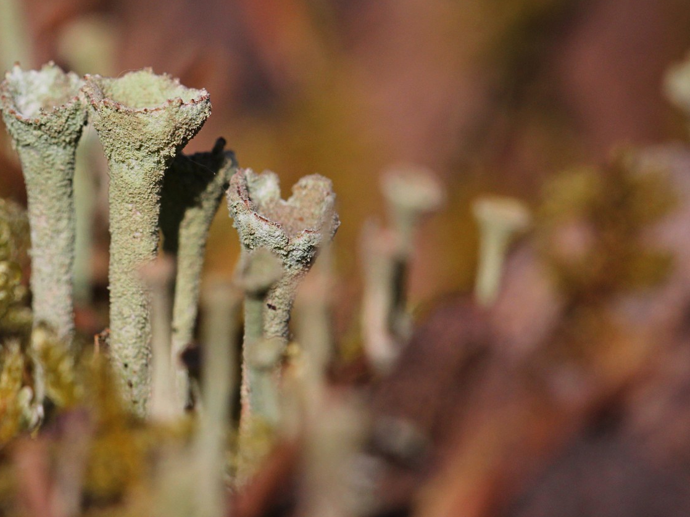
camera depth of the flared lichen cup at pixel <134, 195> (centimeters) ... 7.7
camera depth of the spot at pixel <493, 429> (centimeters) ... 7.0
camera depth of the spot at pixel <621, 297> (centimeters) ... 7.8
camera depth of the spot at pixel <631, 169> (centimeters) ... 8.3
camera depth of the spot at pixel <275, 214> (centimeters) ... 7.8
